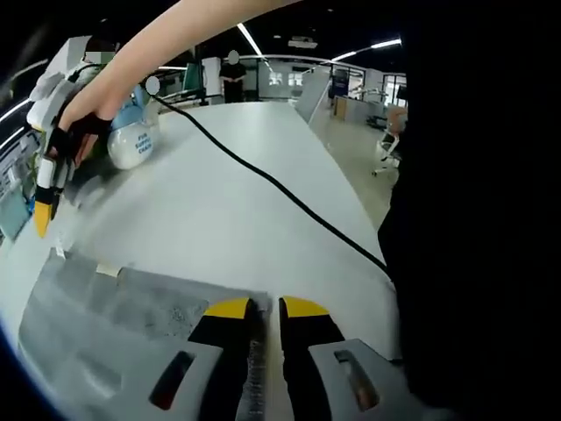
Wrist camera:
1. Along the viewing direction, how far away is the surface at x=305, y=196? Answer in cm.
22.9 centimetres
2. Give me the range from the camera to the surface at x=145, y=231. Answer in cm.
17.3 centimetres
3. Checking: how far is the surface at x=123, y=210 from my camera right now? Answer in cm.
20.0 centimetres
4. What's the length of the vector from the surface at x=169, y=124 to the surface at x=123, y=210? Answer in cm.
64.4 centimetres
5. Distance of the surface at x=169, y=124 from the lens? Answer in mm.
659 millimetres
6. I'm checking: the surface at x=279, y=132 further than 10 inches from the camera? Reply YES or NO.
YES
